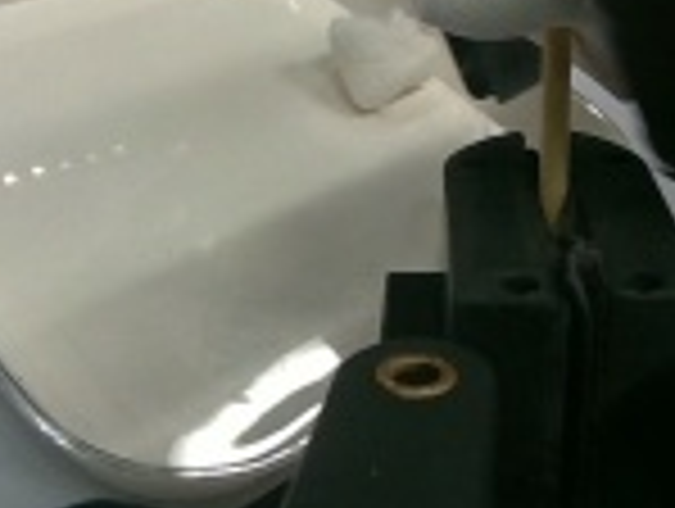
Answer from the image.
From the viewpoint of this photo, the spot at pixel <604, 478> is 8.1 cm away.
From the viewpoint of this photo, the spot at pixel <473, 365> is 7.4 cm away.
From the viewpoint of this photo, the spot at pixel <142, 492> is 16.3 cm away.
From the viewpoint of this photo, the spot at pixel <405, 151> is 23.9 cm away.
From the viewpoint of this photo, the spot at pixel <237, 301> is 19.7 cm away.
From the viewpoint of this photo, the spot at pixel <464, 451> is 6.6 cm away.
